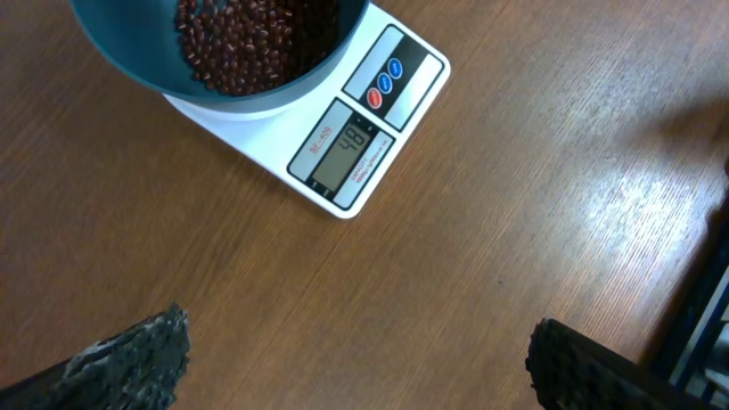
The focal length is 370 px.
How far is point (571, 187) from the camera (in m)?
0.30
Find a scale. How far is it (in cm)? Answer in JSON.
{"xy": [327, 144], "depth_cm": 27.7}
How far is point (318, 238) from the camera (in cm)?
28.9
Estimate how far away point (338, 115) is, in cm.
27.8
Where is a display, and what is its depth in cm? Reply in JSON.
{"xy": [350, 144], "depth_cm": 27.9}
